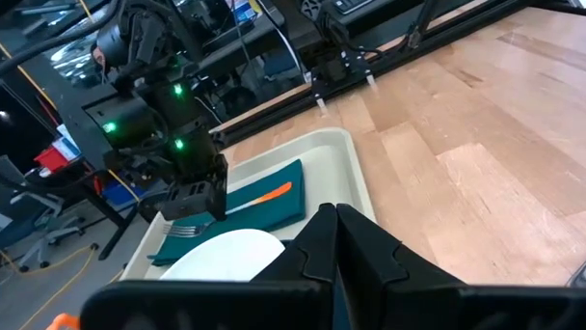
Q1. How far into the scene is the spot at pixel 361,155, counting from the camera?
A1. The spot at pixel 361,155 appears at a camera distance of 16.9 inches.

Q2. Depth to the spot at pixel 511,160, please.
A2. The spot at pixel 511,160 appears at a camera distance of 12.0 inches.

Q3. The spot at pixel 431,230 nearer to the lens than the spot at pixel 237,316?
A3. no

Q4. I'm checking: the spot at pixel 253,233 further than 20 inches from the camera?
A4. no

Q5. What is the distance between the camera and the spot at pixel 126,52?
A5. The picture puts the spot at pixel 126,52 at a depth of 12.5 inches.

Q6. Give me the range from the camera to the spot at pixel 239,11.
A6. The spot at pixel 239,11 sits 46.7 inches from the camera.

